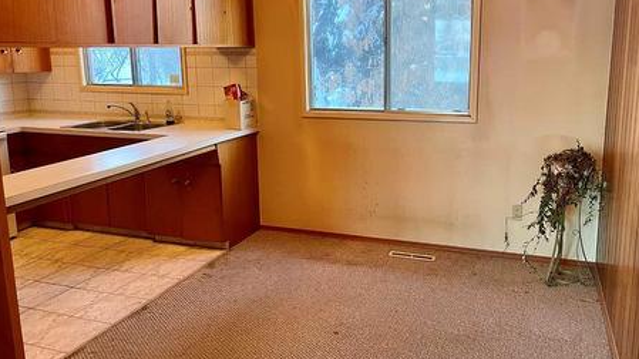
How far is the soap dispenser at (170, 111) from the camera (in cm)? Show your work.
Edges: (168, 100), (170, 125)
Real size ≈ 21.7 cm
Apparent size = sqrt((170 - 168)^2 + (125 - 100)^2) = 25 px
Focal length ≈ 520 px
Distance from the camera = focal length * real size / apparent size = 520 * 21.7 / 25 = 451.4 cm
